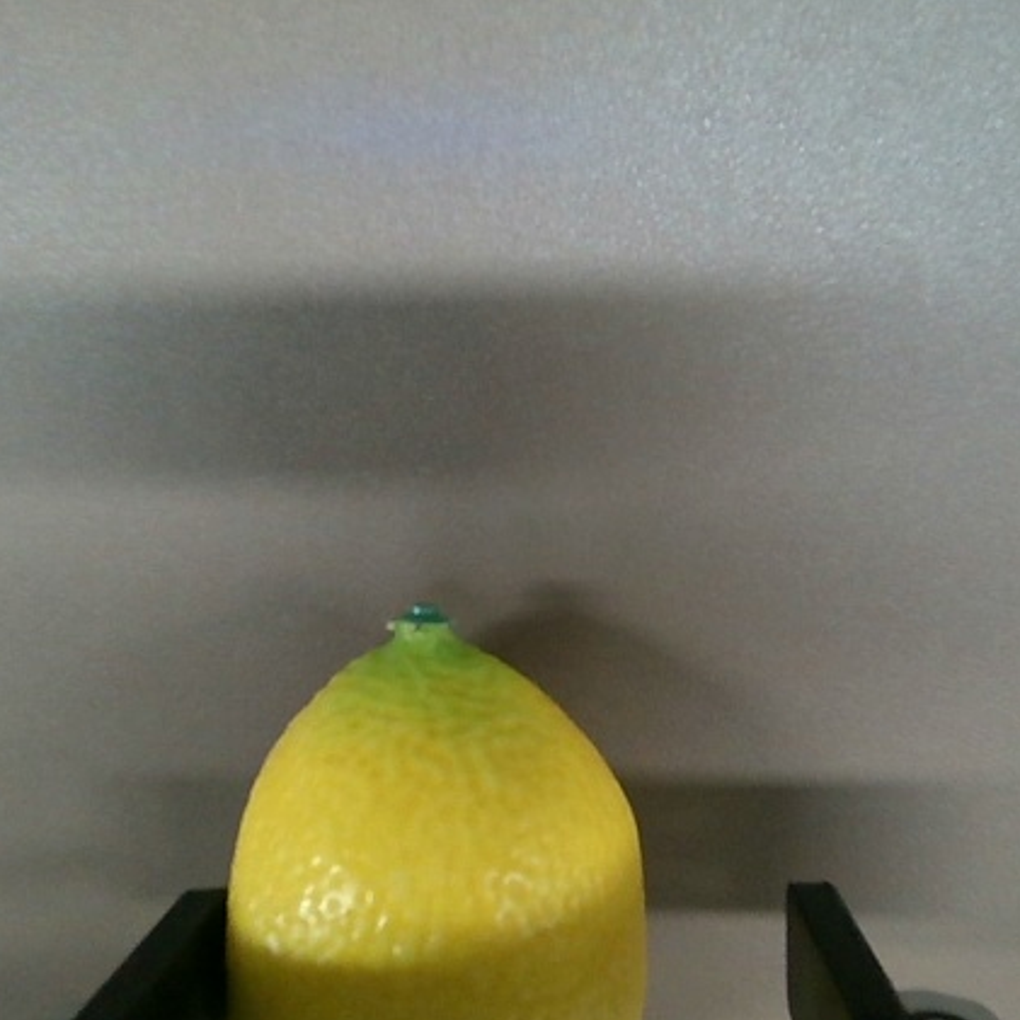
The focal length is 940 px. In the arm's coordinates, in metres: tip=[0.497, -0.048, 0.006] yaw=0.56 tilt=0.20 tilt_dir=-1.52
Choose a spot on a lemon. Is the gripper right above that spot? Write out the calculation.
Lemon: pixel (442, 890)
Going straight down, the gripper lands at: (522, 858)
Gap right in the picture ≈ -0.002 m
Gap up in the picture ≈ 0.032 m (as if seen from straight overhead; perspective puts the point's pixel below the landing spot)
Picture right, in the arm's axes = (cos(yaw), sin(yaw)) = (cos(0.56), sin(0.56)) = (0.847, 0.531)
Picture up, in the arm's axes = (-sin(yaw), cos(yaw)) = (-0.531, 0.847)
Move = gap right × picture right + gap up × picture up = -0.002 × (0.847, 0.531) + 0.032 × (-0.531, 0.847) = (-0.019, 0.026) m
New position = tip + move = (0.497, -0.048) + (-0.019, 0.026) = (0.478, -0.022) m
Length of the move = √((-0.019)² + 0.026²) = 0.032 m
Lined up (within 0.02 m)? 0.032 ≥ 0.02, so no
